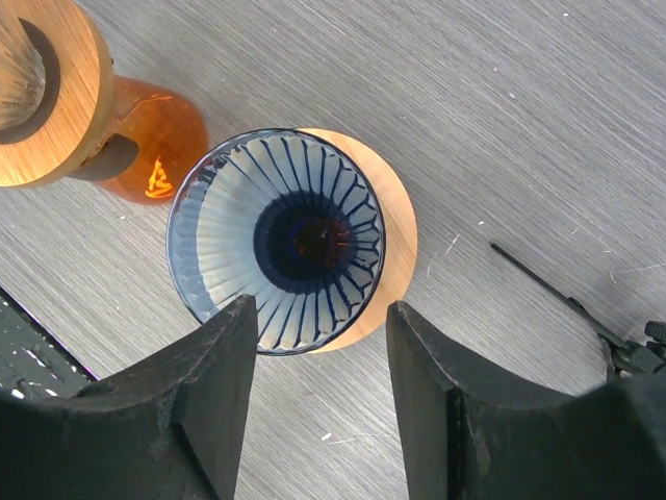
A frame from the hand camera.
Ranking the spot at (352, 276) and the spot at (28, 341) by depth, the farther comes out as the spot at (28, 341).
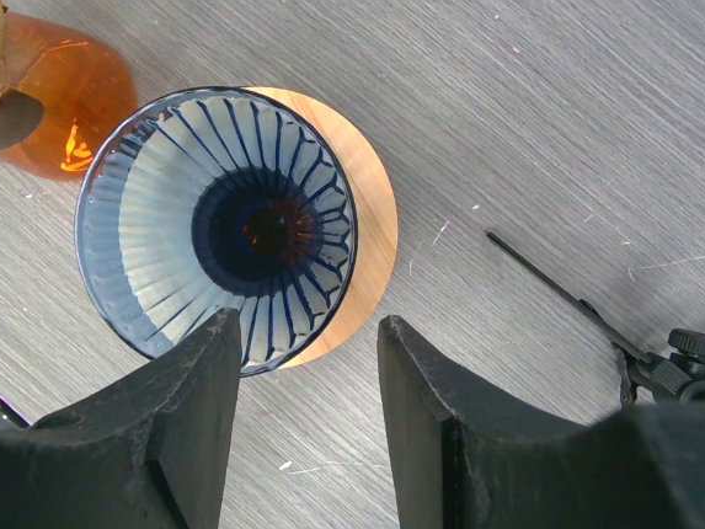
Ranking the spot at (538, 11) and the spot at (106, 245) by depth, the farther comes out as the spot at (538, 11).
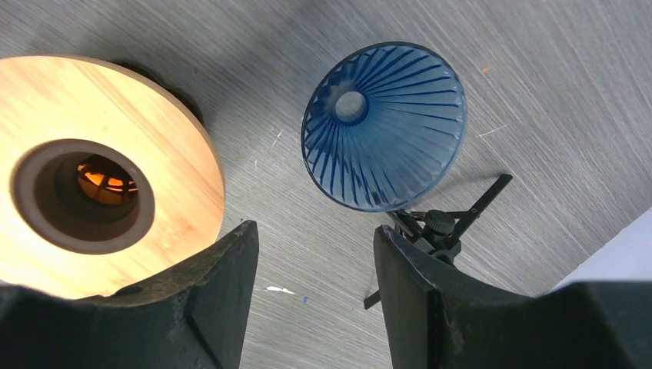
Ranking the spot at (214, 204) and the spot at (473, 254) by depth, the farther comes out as the spot at (473, 254).
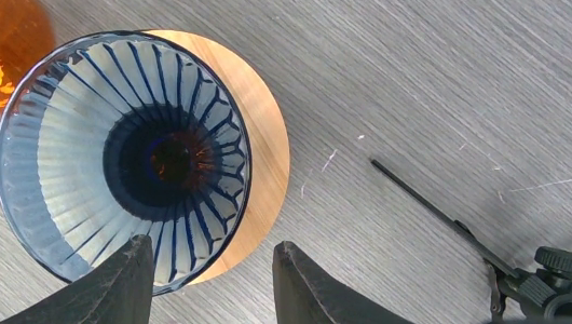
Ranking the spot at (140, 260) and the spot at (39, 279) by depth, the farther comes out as the spot at (39, 279).
